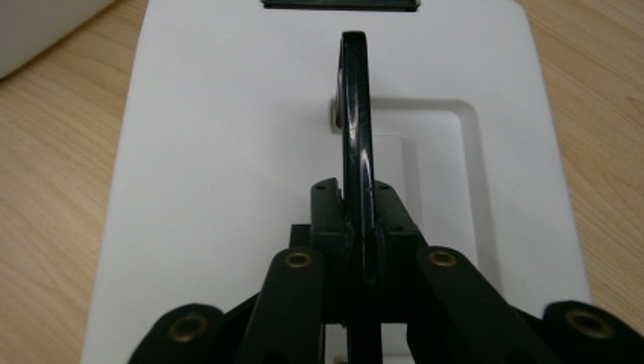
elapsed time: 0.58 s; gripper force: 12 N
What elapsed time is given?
0.58 s
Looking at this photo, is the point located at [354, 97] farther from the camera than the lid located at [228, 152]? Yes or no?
no
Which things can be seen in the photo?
Black gripper, thin black object, white panel, wood-grain surface
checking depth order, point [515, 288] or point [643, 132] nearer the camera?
point [515, 288]
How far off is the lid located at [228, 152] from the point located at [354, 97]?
104 mm
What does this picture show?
A black robot gripper holds a thin, glossy black object above a white panel with a recessed outline, on a light wood-grain surface.
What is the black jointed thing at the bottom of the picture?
A robot gripper
